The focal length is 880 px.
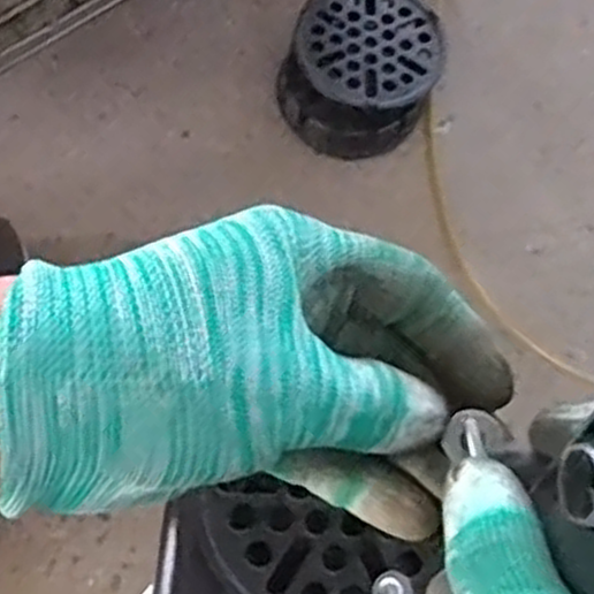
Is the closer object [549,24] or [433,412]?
[433,412]

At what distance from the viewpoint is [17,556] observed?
698 mm

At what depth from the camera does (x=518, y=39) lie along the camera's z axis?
0.833m

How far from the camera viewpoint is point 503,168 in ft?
2.617

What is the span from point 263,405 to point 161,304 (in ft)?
0.119

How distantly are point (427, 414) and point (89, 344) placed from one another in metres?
0.107

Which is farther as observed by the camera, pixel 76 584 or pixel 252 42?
pixel 252 42

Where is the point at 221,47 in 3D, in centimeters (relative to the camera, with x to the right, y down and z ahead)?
(-7.0, -23.3, 80.8)

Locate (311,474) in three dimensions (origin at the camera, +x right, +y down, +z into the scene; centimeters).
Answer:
(0.4, 5.7, 28.4)

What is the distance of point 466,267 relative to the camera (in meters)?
0.736

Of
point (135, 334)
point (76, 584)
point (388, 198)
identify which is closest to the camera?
point (135, 334)

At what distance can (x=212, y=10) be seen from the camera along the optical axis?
81.1 cm

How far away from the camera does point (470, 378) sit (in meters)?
0.273

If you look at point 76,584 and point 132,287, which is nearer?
point 132,287

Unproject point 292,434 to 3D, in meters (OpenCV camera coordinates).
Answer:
(-0.001, 0.036, 0.233)

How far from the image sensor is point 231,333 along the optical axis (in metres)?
0.225

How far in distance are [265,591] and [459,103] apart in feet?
1.771

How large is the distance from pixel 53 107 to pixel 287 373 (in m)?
0.625

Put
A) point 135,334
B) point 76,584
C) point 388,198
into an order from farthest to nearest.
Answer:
point 388,198 > point 76,584 > point 135,334

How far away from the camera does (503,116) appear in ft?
2.676

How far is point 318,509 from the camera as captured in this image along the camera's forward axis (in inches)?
16.78

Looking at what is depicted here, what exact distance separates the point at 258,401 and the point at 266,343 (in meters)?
0.015

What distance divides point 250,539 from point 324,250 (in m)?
0.211
